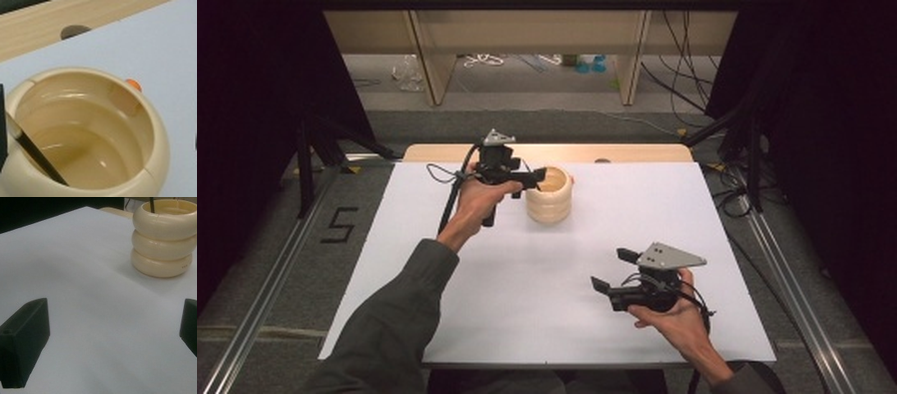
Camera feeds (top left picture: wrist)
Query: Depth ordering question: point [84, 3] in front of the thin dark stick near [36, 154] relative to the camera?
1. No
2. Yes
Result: 1
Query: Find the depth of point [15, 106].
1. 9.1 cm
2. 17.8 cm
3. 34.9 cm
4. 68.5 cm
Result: 2
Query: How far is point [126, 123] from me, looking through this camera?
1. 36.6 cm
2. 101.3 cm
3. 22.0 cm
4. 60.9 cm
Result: 3
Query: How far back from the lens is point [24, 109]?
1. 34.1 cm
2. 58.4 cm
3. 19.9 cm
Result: 3
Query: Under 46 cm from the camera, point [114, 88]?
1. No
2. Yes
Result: 2
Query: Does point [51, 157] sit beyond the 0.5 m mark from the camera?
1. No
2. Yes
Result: 1
